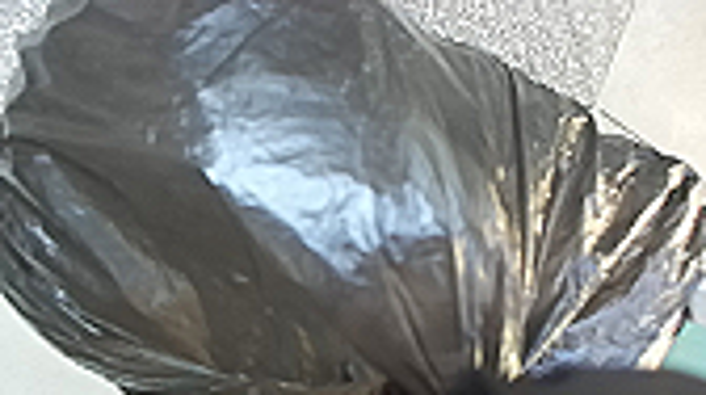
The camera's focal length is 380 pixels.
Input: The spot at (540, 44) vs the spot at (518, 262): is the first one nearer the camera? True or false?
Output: False.
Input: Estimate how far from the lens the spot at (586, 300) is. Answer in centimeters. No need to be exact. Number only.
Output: 13
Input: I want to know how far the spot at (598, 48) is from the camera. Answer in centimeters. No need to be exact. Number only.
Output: 112
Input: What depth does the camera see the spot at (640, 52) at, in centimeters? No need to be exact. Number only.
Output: 118
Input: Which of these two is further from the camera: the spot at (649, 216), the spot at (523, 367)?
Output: spot at (649, 216)
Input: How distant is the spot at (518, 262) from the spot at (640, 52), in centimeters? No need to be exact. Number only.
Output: 143
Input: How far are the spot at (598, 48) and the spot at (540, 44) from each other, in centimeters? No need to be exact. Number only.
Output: 22
